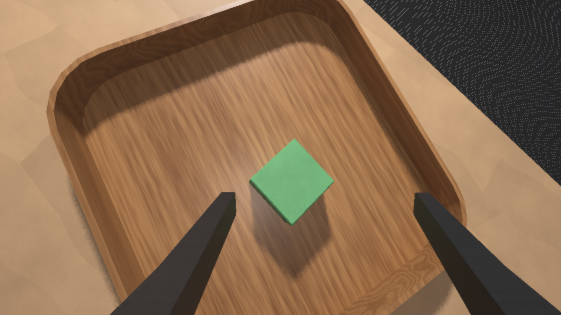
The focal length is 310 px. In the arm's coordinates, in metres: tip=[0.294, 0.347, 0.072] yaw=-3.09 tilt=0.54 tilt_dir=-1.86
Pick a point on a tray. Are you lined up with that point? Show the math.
Tray: at (221, 126)
Spot straight below the gripper: (291, 201)
Error right in the image: about -0.057 m
Error up in the image: about 0.063 m
Image right, in the arm's axes = (cos(yaw), sin(yaw)) = (cos(-3.09), sin(-3.09)) = (-0.999, -0.052)
Image up, in the arm's axes = (-sin(yaw), cos(yaw)) = (0.052, -0.999)
Move = error right * image right + error up * image up = -0.057 * (-0.999, -0.052) + 0.063 * (0.052, -0.999) = (0.060, -0.060) m
Target = tip + move = (0.294, 0.347) + (0.060, -0.060) = (0.354, 0.287) m
Distance to move = sqrt(0.060^2 + (-0.060)^2) = 0.085 m
Lined up (within 0.02 m)? 0.085 >= 0.02, so no
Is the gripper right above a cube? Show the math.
Cube: at (291, 182)
Spot straight below the gripper: (291, 201)
Error right in the image: about 0.000 m
Error up in the image: about 0.013 m
Image right, in the arm's axes = (cos(yaw), sin(yaw)) = (cos(-3.09), sin(-3.09)) = (-0.999, -0.052)
Image up, in the arm's axes = (-sin(yaw), cos(yaw)) = (0.052, -0.999)
Move = error right * image right + error up * image up = 0.000 * (-0.999, -0.052) + 0.013 * (0.052, -0.999) = (0.001, -0.013) m
Target = tip + move = (0.294, 0.347) + (0.001, -0.013) = (0.295, 0.334) m
Distance to move = sqrt(0.001^2 + (-0.013)^2) = 0.013 m
Lined up (within 0.02 m)? 0.013 < 0.02, so yes
